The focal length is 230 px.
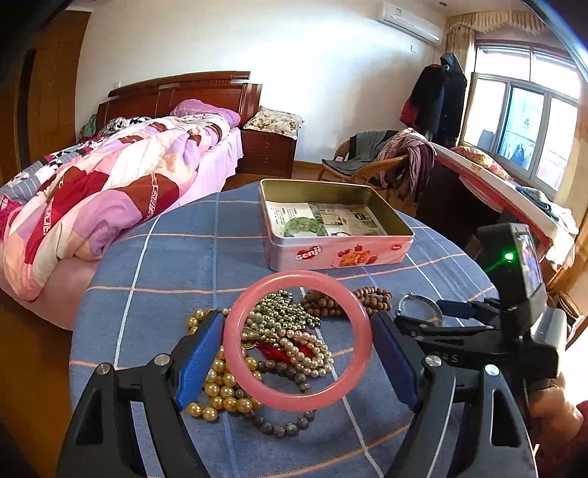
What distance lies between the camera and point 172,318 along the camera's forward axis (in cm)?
17.8

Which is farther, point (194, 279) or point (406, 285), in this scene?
point (406, 285)

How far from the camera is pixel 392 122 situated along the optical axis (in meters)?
2.149

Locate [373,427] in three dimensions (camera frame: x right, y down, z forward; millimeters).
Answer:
(59, 133, 128)

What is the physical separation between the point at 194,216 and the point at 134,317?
17.7cm

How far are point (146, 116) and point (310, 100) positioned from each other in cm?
167.0

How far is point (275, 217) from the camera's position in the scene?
13.17 inches

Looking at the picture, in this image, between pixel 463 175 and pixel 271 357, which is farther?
pixel 463 175

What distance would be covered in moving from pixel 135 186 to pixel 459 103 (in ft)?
8.228

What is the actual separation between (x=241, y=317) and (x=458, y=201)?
1.642m

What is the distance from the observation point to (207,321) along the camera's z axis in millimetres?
100

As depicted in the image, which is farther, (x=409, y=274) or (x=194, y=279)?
(x=409, y=274)

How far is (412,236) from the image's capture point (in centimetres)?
27.5

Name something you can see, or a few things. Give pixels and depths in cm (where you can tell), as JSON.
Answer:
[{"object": "pink ring", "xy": [298, 340]}, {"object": "table", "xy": [154, 279], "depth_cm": 20.3}]

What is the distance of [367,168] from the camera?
1081 millimetres

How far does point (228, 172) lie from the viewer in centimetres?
149.6

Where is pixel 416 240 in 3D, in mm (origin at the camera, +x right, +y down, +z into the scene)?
(209, -23, 355)

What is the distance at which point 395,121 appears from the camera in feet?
6.999
